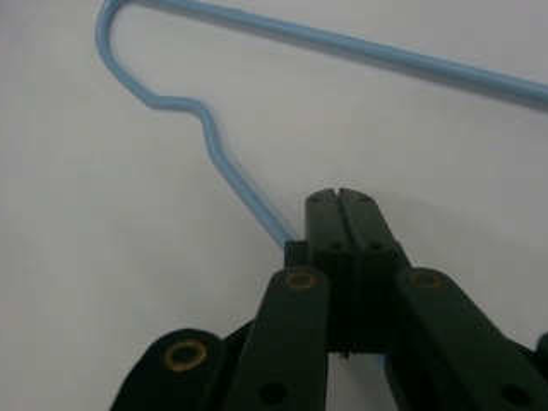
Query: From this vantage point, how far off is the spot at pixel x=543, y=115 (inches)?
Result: It's 3.9 in away.
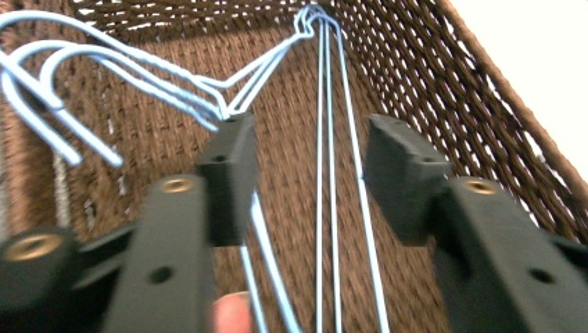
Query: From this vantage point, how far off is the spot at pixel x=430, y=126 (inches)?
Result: It's 9.9 in away.
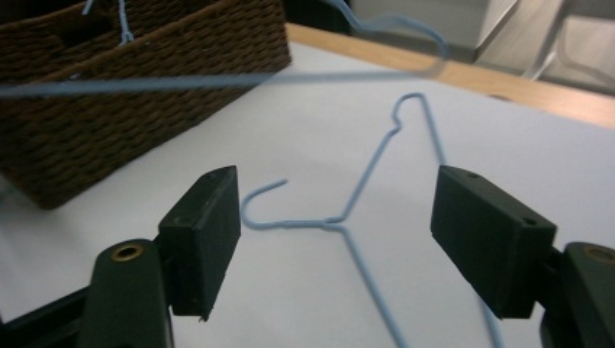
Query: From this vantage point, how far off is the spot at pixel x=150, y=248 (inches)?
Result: It's 2.7 in away.
